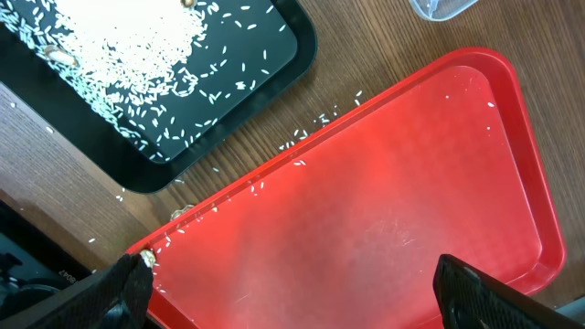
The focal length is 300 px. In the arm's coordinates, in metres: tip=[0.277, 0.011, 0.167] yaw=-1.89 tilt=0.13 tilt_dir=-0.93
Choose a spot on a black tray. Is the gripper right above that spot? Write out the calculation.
Black tray: pixel (27, 76)
Where the gripper would land: (276, 134)
Error right in the image ~ -0.185 m
Error up in the image ~ 0.049 m
Image right, in the arm's axes = (cos(yaw), sin(yaw)) = (cos(-1.89), sin(-1.89)) = (-0.314, -0.949)
Image up, in the arm's axes = (-sin(yaw), cos(yaw)) = (0.949, -0.314)
Move = error right * image right + error up * image up = -0.185 * (-0.314, -0.949) + 0.049 * (0.949, -0.314) = (0.105, 0.160) m
New position = tip + move = (0.277, 0.011) + (0.105, 0.160) = (0.382, 0.171) m
Length of the move = sqrt(0.105**2 + 0.160**2) = 0.191 m
Lined up (within 0.02 m)? 0.191 >= 0.02, so no
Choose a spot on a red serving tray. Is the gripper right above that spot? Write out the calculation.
Red serving tray: pixel (313, 249)
Where the gripper would land: (276, 134)
Error right in the image ~ 0.038 m
Error up in the image ~ -0.123 m
Image right, in the arm's axes = (cos(yaw), sin(yaw)) = (cos(-1.89), sin(-1.89)) = (-0.314, -0.949)
Image up, in the arm's axes = (-sin(yaw), cos(yaw)) = (0.949, -0.314)
Move = error right * image right + error up * image up = 0.038 * (-0.314, -0.949) + (-0.123) * (0.949, -0.314) = (-0.129, 0.003) m
New position = tip + move = (0.277, 0.011) + (-0.129, 0.003) = (0.148, 0.014) m
Length of the move = sqrt((-0.129)**2 + 0.003**2) = 0.129 m
Lined up (within 0.02 m)? 0.129 >= 0.02, so no
